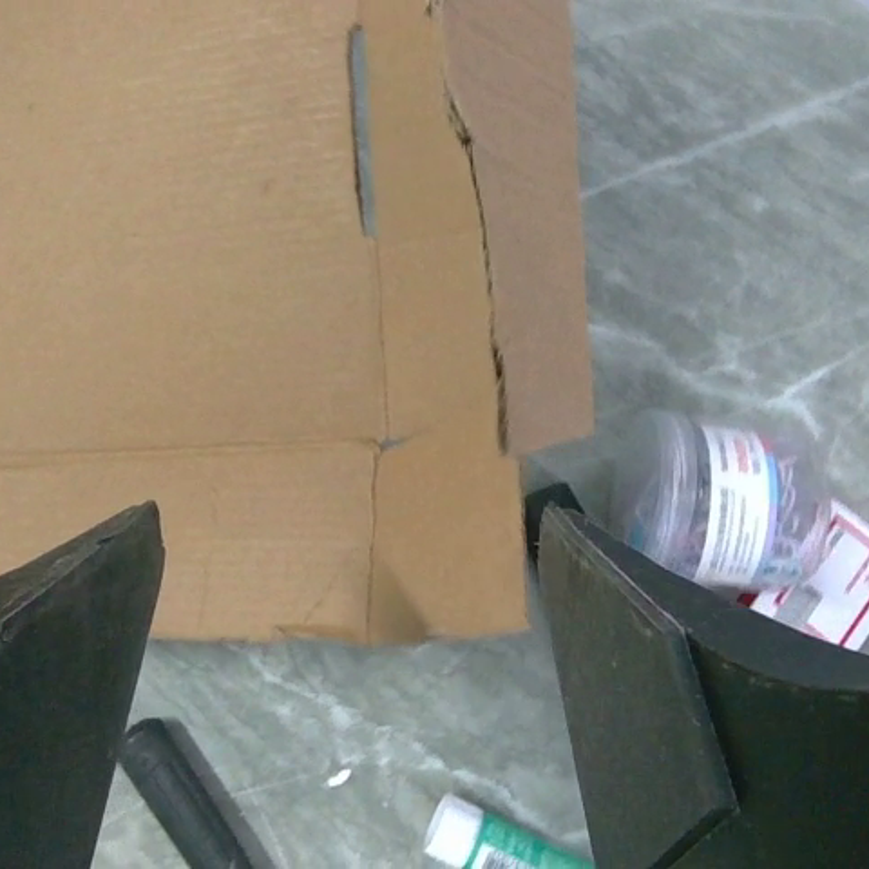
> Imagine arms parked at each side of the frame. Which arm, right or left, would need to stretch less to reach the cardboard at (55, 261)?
Left
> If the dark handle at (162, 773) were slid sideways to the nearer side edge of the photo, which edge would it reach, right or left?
Left
